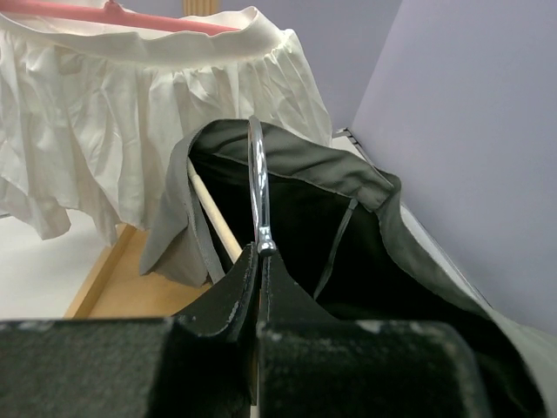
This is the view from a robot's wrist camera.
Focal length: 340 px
[request] Need depth of the surface at (65, 254) from the camera. (Unit: cm) Reply in plain English.
[reply] It's roughly 67.5 cm from the lens.
[request] The surface at (212, 111) nearer to the lens than the surface at (385, 41)? Return a boolean.
[reply] true
[request] Identify the one closer to the camera: the surface at (401, 51) or the surface at (113, 116). Reply in plain English.
[reply] The surface at (113, 116) is in front.
[request] Which has the larger depth value, the surface at (225, 62) or the surface at (338, 62)? Reply in plain English.
[reply] The surface at (338, 62) is farther.
